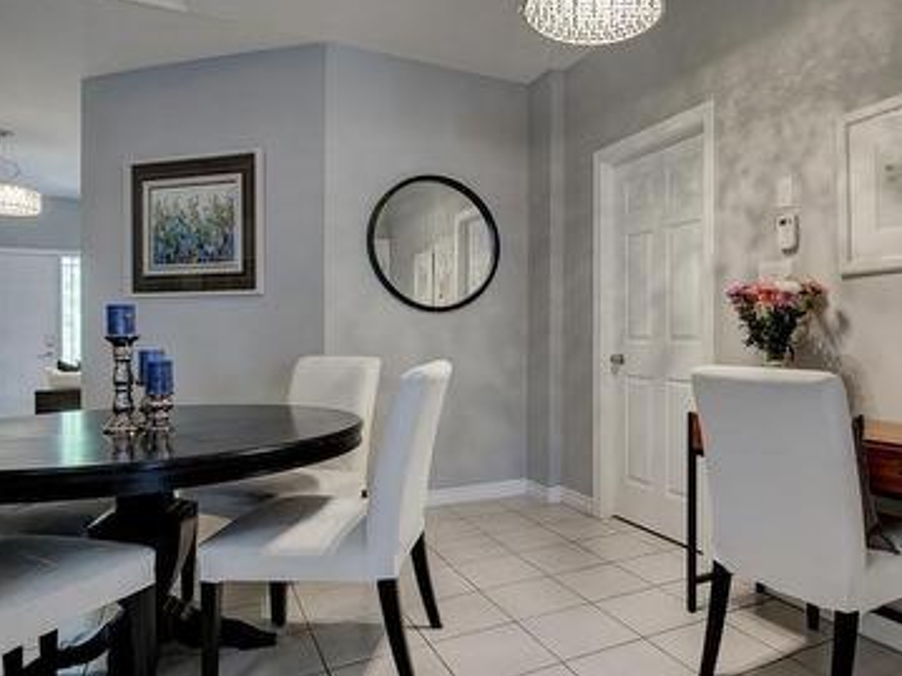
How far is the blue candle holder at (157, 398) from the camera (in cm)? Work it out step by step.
Edges: (160, 354), (158, 432)
Physical span ≈ 24.3 cm
Apparent span = √((160 - 158)² + (432 - 354)²) = 78 px
Focal length ≈ 630 px
Distance from the camera = focal length × physical span / apparent span = 630 × 24.3 / 78 = 196.3 cm
